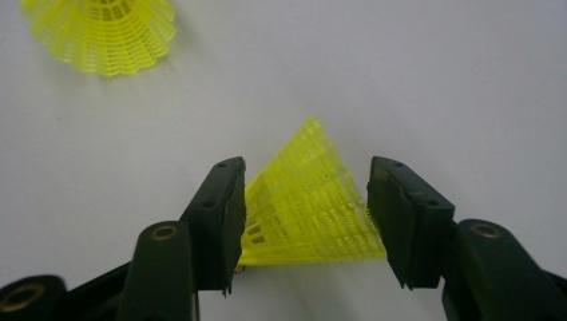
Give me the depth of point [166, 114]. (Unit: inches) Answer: 6.5 in.
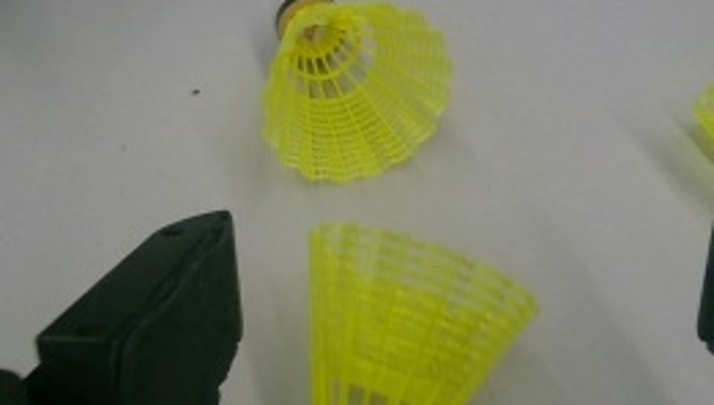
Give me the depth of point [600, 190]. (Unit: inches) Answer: 8.7 in.
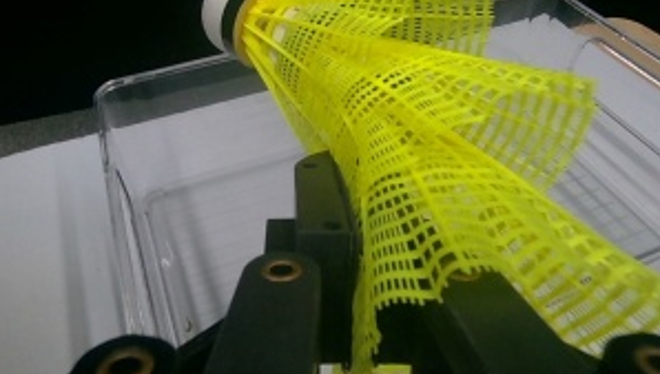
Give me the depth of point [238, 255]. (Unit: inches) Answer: 9.5 in.
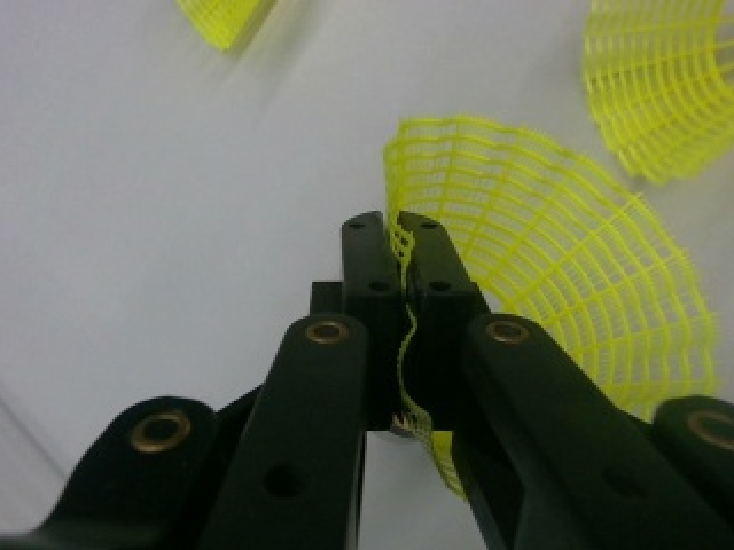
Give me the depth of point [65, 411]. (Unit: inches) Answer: 7.5 in.
